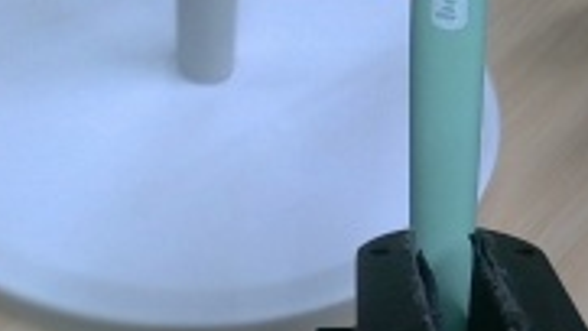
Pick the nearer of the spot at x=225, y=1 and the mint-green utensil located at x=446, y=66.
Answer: The mint-green utensil located at x=446, y=66.
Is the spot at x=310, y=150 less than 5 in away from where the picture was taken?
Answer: No.
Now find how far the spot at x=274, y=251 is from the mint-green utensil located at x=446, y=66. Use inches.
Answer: 4.5 in.
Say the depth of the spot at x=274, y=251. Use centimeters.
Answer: 20.2 cm.
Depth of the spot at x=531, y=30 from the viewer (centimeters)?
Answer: 31.5 cm.
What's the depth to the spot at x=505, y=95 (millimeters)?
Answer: 280 mm.
